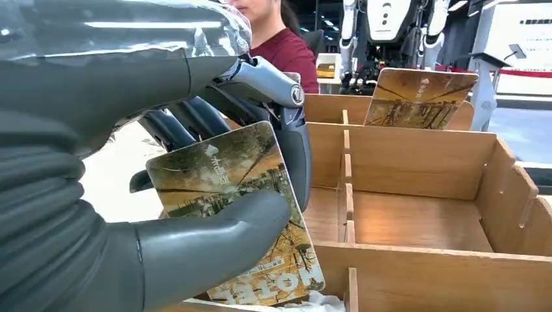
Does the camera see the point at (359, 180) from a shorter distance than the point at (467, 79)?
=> No.
